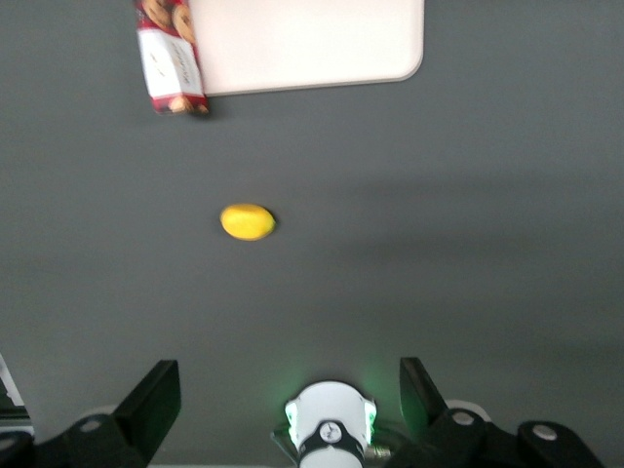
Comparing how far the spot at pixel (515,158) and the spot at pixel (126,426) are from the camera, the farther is the spot at pixel (515,158).
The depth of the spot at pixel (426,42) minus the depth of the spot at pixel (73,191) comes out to -4.2 in.
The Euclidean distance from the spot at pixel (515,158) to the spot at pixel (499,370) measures 15.6 in.
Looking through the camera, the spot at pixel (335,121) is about 21.9 in away.
